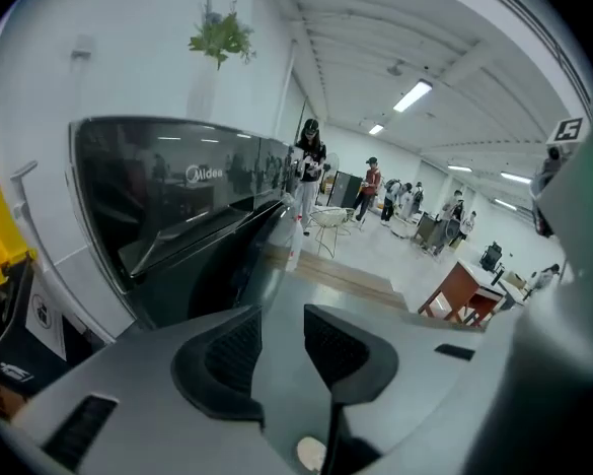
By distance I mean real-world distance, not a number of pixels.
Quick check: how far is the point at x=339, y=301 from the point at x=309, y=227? 5.8 ft.
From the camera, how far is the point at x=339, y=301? 3.4 ft.
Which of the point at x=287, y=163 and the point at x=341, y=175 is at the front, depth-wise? The point at x=287, y=163.
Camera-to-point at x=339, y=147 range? 14.2 ft.
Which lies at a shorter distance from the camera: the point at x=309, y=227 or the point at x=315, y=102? The point at x=309, y=227.
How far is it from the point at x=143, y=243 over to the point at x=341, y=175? 11.2 ft.
